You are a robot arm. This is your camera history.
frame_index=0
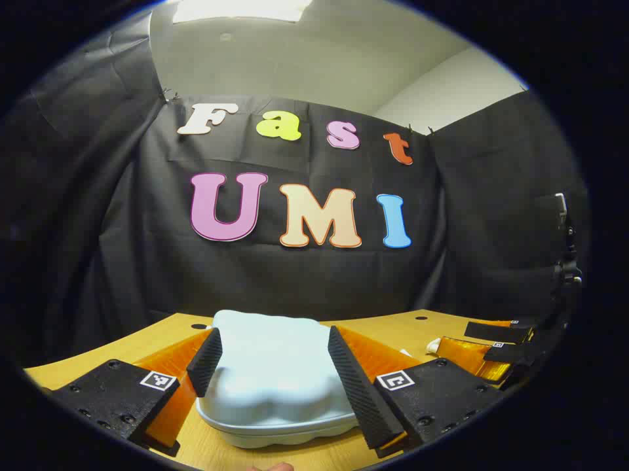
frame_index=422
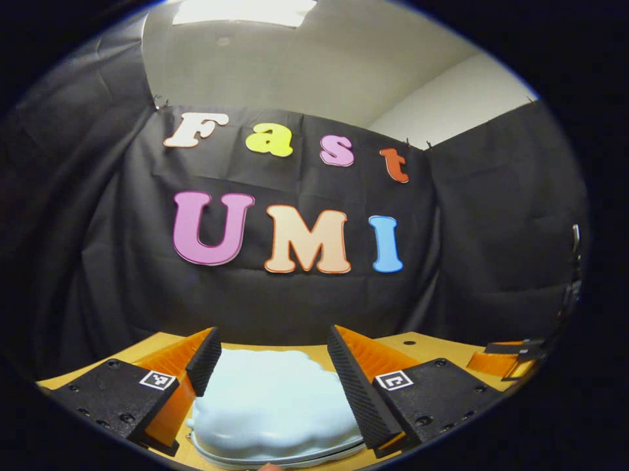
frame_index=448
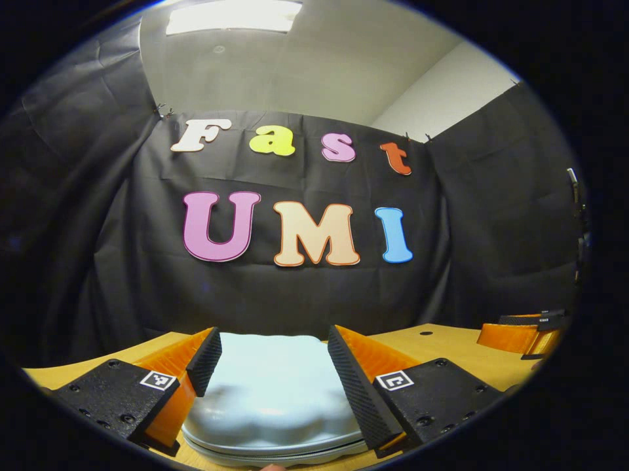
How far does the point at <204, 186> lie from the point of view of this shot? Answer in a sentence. The camera is separated from the point at <204, 186> by 69.7 cm.
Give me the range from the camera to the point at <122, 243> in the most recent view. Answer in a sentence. In camera coordinates, the point at <122, 243> in the most recent view has a depth of 55.7 cm.
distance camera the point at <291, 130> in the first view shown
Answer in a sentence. The point at <291, 130> in the first view shown sits 88.4 cm from the camera.
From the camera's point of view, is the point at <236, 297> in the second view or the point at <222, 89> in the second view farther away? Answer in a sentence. Between the point at <236, 297> in the second view and the point at <222, 89> in the second view, the one that lies farther from the camera is the point at <222, 89> in the second view.
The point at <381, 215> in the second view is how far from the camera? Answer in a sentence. The distance from the camera to the point at <381, 215> in the second view is 86.9 cm.
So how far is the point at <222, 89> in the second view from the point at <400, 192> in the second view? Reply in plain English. Straight-line distance, the point at <222, 89> in the second view to the point at <400, 192> in the second view: 213.7 cm.
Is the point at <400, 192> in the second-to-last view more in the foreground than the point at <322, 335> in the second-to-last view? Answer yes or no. no
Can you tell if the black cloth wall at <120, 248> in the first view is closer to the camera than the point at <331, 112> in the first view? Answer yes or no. yes
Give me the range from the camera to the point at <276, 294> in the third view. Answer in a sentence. The camera is separated from the point at <276, 294> in the third view by 66.1 cm.
